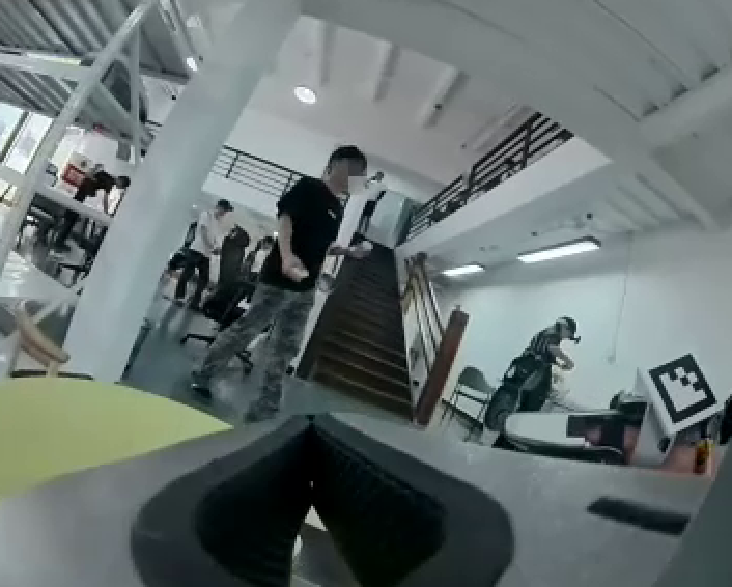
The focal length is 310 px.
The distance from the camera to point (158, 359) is 182 centimetres.
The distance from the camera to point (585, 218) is 316 centimetres.
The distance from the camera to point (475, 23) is 150 centimetres.
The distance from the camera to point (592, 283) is 342 centimetres.
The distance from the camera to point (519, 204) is 314 centimetres.
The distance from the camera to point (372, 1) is 137 centimetres.
